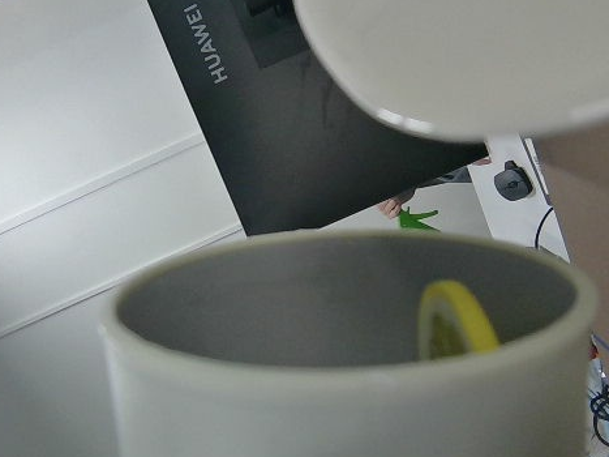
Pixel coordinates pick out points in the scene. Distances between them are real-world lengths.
**distance from the point at (149,307) to the point at (78,278)? Roughly is fine.**
273 cm

**Could you work out the distance between the point at (112,345) and the point at (271,336)? Roughly is fine.**
6 cm

**Give me the range from the camera to the point at (78,278). Roughly is fine.**
267 cm

**Less than 10 cm from the camera: is that where the point at (463,419) is? (yes/no)**
yes

**I want to know how far the point at (271,336) is from the camera. Roughly is fine.**
15 cm

**Who is nearer to the camera, the point at (112,345) or the point at (29,327)?**
the point at (112,345)

**The point at (149,307): how much farther than the point at (232,410)? Roughly is fine.**
5 cm

